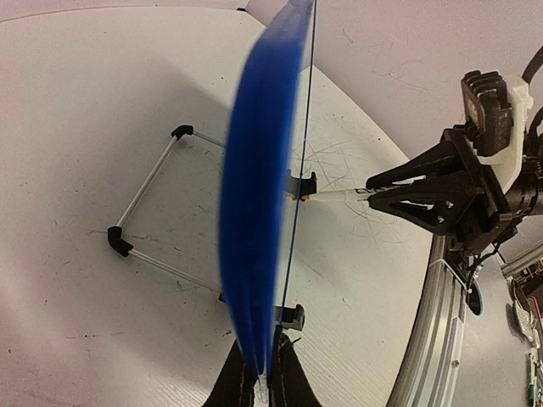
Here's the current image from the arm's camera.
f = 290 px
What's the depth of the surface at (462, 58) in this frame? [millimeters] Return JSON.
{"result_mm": 495}

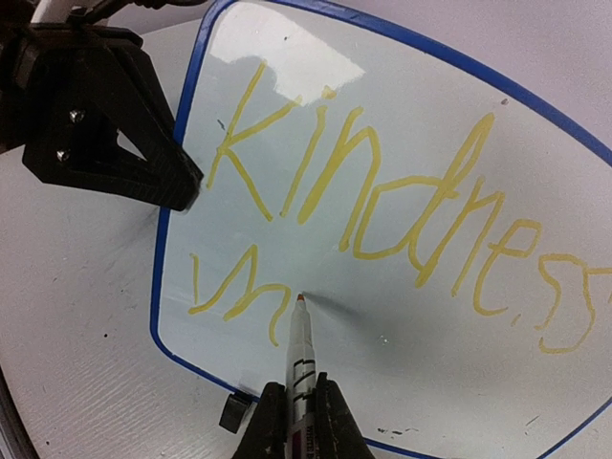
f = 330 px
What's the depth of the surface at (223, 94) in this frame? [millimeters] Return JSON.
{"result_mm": 119}

